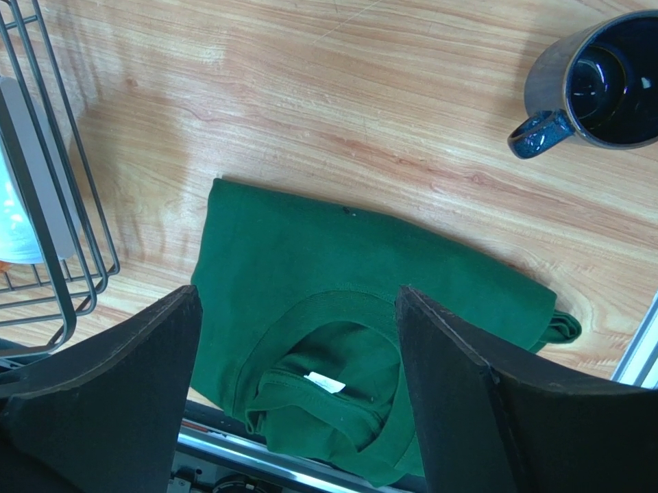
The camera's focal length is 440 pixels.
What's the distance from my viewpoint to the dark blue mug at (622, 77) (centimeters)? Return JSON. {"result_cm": 27.5}
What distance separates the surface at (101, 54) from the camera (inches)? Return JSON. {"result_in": 12.5}
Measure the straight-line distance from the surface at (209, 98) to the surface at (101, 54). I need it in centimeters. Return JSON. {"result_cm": 9.0}
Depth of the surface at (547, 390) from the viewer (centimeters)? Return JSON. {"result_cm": 6.3}
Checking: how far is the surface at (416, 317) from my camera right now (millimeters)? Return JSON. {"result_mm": 123}
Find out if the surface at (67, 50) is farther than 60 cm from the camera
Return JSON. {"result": false}
